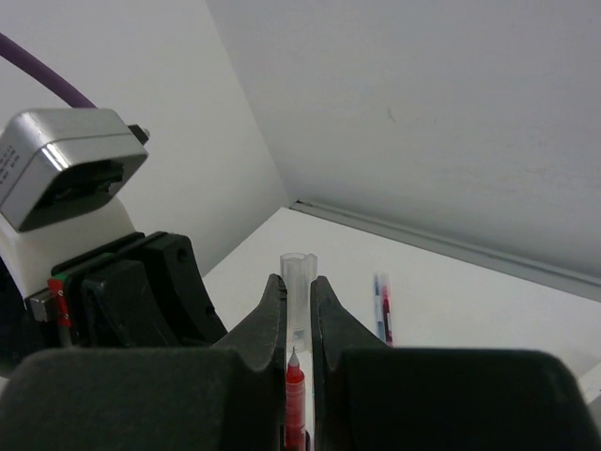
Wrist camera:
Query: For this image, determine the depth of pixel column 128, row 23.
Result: 645 millimetres.
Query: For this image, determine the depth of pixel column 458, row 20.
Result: 444 millimetres.
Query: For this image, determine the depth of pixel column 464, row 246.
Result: 628 millimetres.
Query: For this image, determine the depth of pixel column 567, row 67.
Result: 398 millimetres.
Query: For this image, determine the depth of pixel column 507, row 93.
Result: 457 millimetres.
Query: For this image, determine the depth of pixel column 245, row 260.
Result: 763 millimetres.
